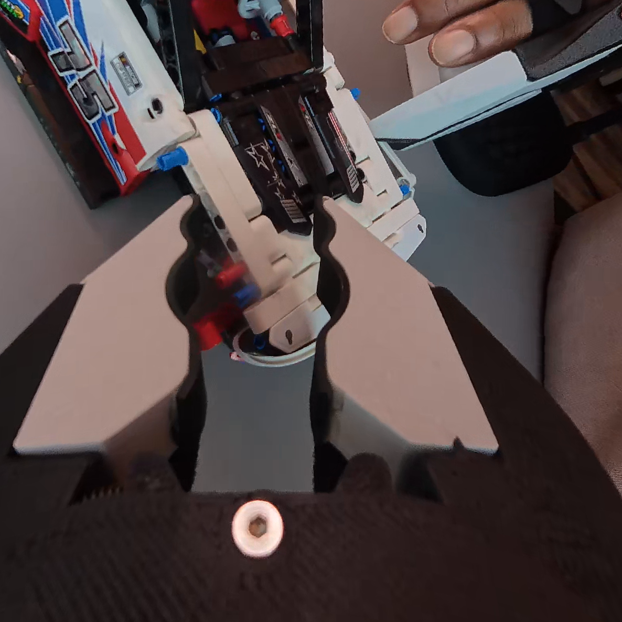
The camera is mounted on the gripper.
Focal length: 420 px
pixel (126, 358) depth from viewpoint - 7.5 centimetres
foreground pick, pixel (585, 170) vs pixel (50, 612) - Pixel (50, 612)
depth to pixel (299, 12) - 14.7 centimetres
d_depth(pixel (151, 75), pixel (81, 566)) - 6.5 centimetres
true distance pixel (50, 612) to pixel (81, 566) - 0.4 centimetres
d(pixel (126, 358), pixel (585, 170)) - 274.1 centimetres
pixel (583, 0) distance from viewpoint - 15.7 centimetres
